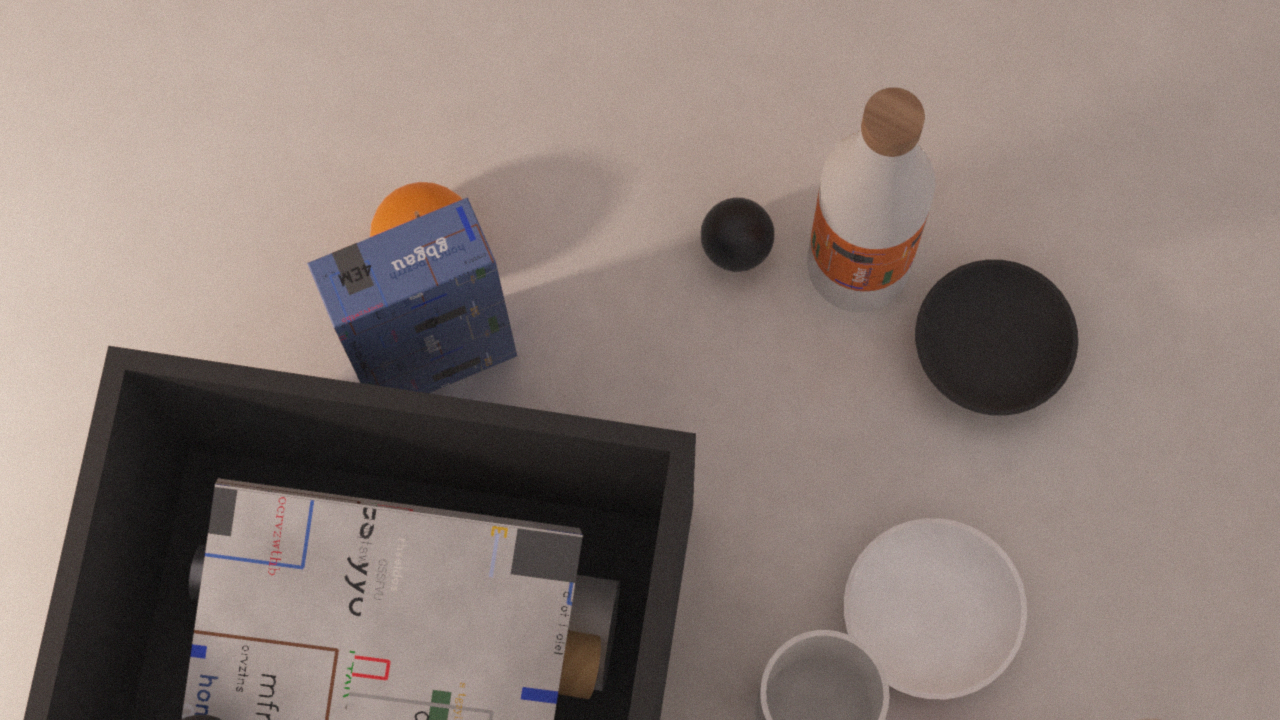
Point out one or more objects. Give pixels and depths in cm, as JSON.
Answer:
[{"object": "bowl", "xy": [936, 607], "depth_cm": 132.6}]

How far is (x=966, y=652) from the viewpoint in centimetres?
131.8

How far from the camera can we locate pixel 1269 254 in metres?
1.384

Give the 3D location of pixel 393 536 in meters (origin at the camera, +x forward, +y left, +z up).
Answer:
(1.192, 0.124, -0.088)

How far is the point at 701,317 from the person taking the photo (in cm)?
137.8

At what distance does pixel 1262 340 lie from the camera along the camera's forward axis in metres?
1.370

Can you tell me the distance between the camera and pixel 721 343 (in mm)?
1373

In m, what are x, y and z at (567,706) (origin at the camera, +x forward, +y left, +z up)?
(1.315, 0.040, -0.191)

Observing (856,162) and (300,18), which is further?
(300,18)

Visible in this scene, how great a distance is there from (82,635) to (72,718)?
0.043 metres

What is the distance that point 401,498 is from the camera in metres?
1.348

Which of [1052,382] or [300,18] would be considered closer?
[1052,382]

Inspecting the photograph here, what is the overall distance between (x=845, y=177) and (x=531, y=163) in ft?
0.813

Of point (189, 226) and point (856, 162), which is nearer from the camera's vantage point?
point (856, 162)

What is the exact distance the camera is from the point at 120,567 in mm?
1245

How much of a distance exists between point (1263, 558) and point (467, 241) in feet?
1.598

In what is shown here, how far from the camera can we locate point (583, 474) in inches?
49.71

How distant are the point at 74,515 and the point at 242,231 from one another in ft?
0.889
